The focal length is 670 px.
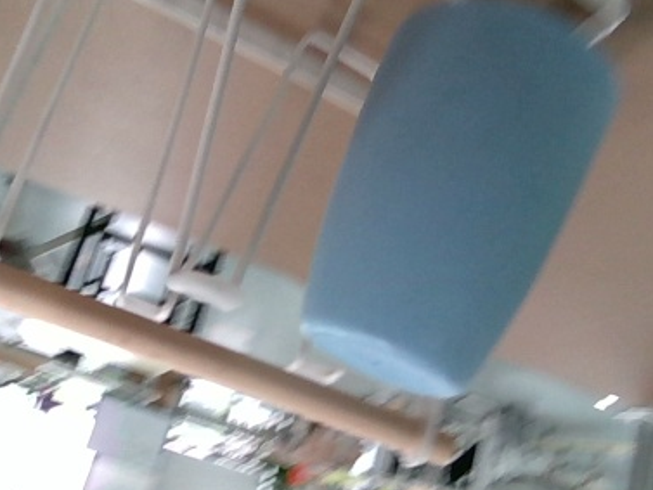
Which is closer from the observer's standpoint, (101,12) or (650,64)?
(650,64)

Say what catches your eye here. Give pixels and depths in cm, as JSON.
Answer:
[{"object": "cup", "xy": [461, 196], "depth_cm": 18.7}]

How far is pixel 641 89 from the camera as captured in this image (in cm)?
29.8

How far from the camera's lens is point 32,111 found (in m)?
0.48

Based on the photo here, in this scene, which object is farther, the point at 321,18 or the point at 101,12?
the point at 101,12

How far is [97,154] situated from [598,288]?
39.3 centimetres

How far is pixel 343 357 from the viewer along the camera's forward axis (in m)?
0.21

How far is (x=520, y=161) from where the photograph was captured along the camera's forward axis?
0.624 ft

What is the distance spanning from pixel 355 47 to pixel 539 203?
157 millimetres

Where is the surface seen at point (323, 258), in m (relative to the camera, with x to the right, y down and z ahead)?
(-0.001, 0.005, 0.207)

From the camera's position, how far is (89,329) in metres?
0.21

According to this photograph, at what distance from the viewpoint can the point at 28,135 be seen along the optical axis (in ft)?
1.71

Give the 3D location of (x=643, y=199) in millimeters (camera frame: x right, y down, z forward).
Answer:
(169, -23, 375)

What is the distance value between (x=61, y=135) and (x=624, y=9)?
0.40 metres

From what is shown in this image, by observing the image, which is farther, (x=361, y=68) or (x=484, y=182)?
(x=361, y=68)

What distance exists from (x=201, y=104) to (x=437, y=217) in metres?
0.26

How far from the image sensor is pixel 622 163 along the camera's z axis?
350mm

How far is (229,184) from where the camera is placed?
482 mm
